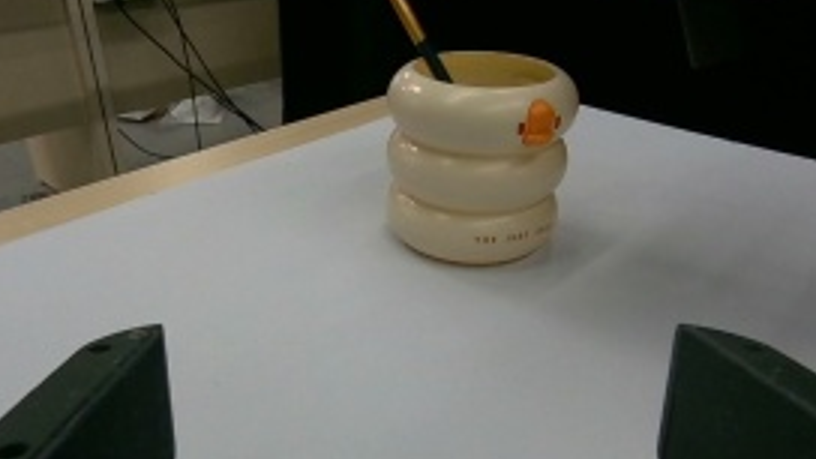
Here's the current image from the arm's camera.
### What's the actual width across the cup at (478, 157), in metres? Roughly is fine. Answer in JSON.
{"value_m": 0.10}

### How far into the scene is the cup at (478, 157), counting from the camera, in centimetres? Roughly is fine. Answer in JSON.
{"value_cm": 34}

